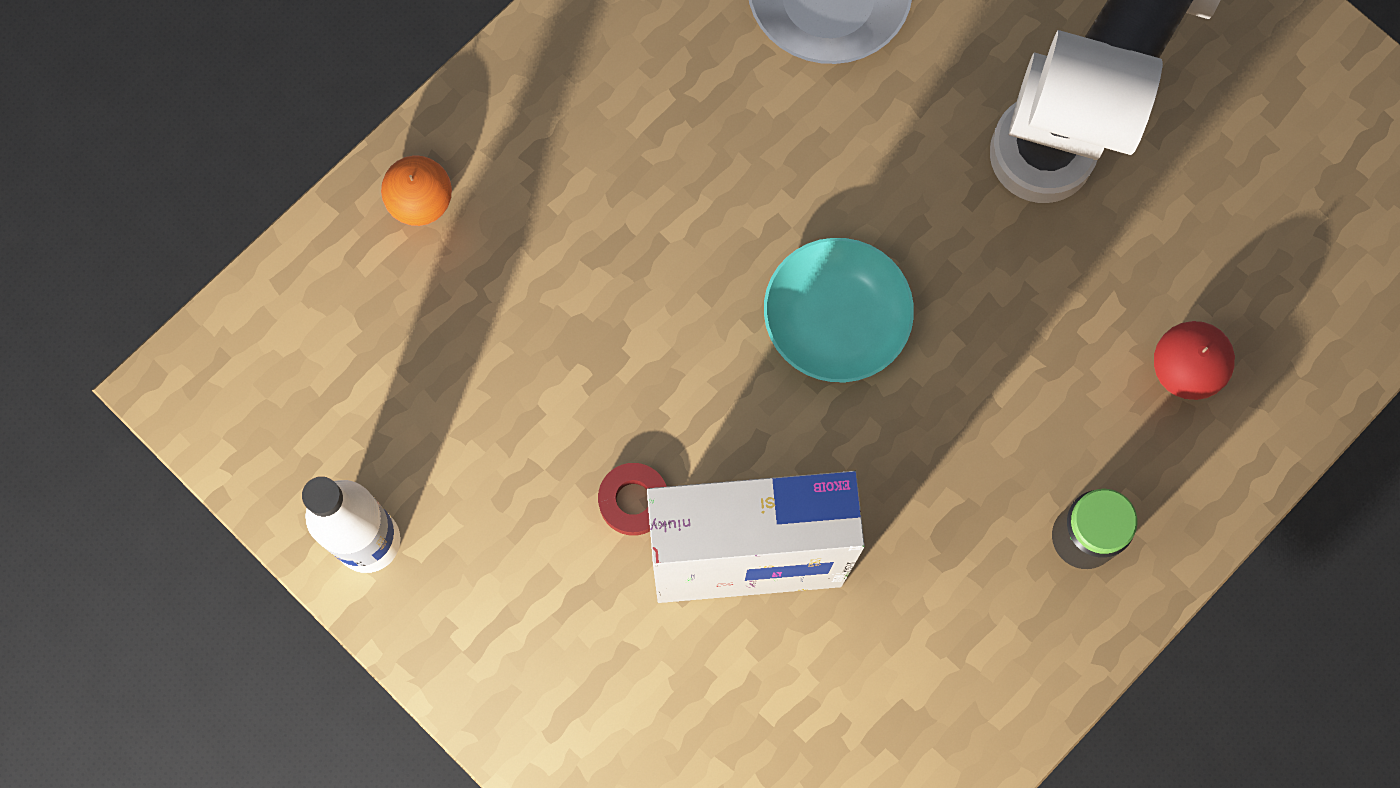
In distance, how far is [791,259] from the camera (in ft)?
5.892

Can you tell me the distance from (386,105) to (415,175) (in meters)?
0.830

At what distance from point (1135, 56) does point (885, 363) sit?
41.3 centimetres

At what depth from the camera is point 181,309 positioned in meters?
1.809

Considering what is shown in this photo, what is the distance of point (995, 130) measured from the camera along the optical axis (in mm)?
1822

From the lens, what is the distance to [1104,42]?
1485 millimetres

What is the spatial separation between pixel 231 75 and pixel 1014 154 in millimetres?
1220

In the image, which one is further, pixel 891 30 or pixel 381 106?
pixel 381 106

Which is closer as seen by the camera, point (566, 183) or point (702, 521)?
point (702, 521)

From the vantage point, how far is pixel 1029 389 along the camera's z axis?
179.6 cm

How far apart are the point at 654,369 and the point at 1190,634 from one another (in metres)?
0.959

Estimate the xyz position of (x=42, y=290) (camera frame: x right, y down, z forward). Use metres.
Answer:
(-0.859, -0.135, 2.510)

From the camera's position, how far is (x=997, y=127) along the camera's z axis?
182.2 centimetres

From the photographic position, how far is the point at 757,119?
1.857 m

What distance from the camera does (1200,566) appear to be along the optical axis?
1.758 m

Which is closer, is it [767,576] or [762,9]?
[767,576]

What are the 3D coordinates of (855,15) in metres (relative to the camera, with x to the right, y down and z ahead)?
(0.152, -0.370, 1.878)
